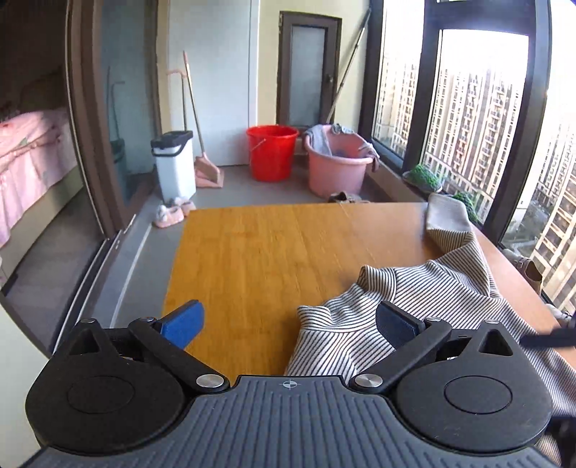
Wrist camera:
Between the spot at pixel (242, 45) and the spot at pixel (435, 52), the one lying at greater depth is the spot at pixel (242, 45).
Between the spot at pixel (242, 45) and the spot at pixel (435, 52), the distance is 118.7cm.
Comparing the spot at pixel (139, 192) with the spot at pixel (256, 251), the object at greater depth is the spot at pixel (139, 192).
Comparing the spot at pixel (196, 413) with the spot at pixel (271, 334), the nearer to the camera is the spot at pixel (196, 413).
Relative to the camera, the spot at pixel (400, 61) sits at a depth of 134.6cm.
